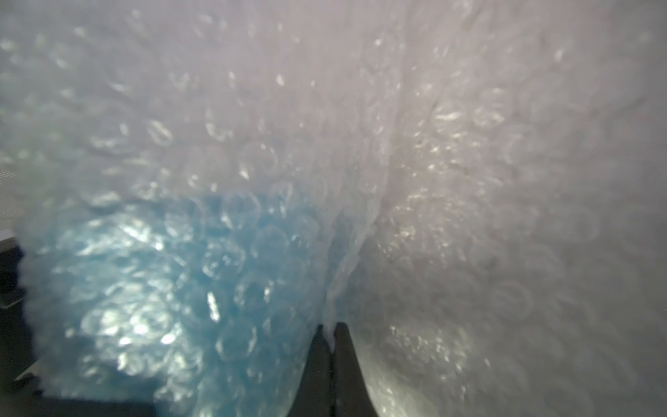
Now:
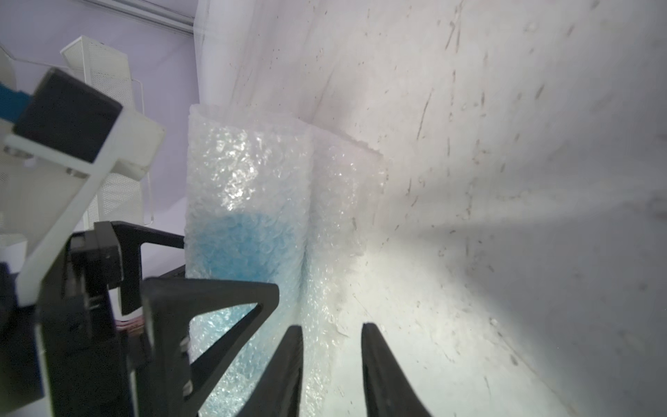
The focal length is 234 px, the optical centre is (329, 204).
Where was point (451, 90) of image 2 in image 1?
[479, 81]
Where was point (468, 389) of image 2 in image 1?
out of view
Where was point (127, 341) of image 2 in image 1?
moved
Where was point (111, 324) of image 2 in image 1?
moved
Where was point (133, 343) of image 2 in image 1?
moved
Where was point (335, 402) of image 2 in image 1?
out of view
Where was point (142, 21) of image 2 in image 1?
out of view
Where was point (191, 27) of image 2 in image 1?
out of view
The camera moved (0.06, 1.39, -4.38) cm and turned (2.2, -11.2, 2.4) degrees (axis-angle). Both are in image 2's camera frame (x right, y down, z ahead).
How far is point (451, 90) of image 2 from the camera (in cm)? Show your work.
Match in image 1: (479, 81)
Lens distortion: small, but non-square pixels can throw off triangulation
Depth ≈ 10.3 cm
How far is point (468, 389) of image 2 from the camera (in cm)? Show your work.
Match in image 1: out of view, so can't triangulate
Depth ≈ 10.6 cm
